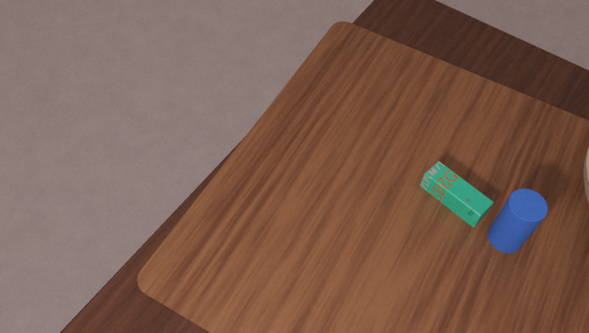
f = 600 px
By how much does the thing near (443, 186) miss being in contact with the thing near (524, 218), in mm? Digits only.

9

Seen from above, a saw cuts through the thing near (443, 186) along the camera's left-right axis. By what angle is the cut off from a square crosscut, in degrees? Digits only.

47

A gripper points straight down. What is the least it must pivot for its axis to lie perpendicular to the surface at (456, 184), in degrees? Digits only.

0

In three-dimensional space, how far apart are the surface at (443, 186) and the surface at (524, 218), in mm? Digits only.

76

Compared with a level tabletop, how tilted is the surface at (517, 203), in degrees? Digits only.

0

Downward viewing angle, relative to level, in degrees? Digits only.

56

